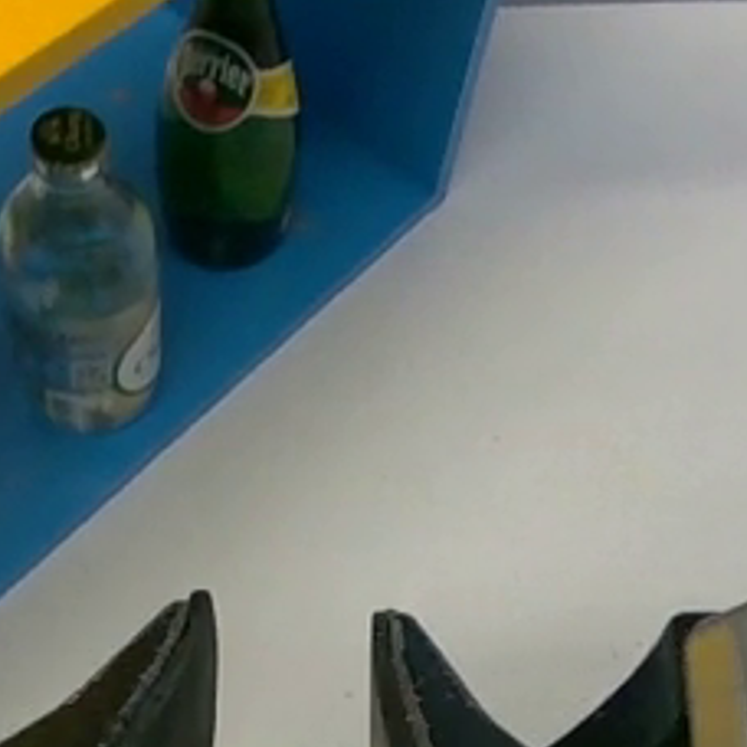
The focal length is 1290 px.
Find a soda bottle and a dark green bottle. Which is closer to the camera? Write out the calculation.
Soda bottle: pixel (73, 227), depth: about 48.5 cm
Dark green bottle: pixel (227, 106), depth: about 55.0 cm
Compare the depths: 48.5 < 55.0
Answer: soda bottle
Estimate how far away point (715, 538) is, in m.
0.616
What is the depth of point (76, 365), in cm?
53.1
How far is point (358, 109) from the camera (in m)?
0.677
